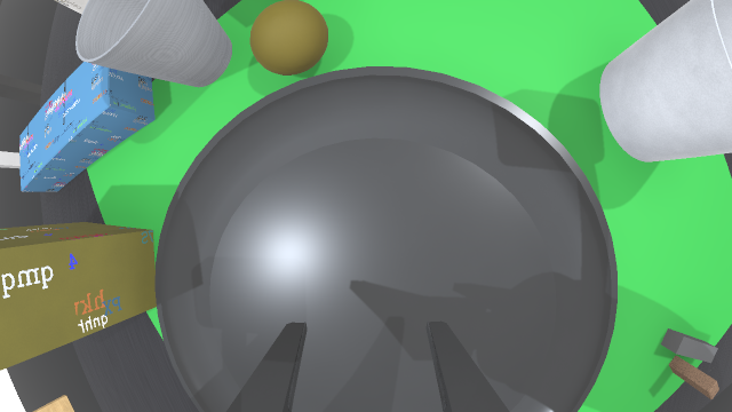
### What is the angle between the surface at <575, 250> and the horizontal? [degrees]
22°

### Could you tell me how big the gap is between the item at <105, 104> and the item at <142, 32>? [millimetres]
24 mm

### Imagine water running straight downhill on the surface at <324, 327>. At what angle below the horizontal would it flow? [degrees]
0°

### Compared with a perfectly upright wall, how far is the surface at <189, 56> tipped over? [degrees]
8°

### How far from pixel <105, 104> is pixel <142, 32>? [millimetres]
79 mm

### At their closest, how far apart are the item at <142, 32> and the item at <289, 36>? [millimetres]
25 mm

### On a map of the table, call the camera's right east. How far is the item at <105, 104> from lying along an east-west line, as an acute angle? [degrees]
17°

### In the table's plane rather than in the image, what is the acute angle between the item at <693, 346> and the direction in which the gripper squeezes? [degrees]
21°

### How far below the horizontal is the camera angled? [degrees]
83°

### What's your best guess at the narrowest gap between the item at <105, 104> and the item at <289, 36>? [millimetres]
96 mm

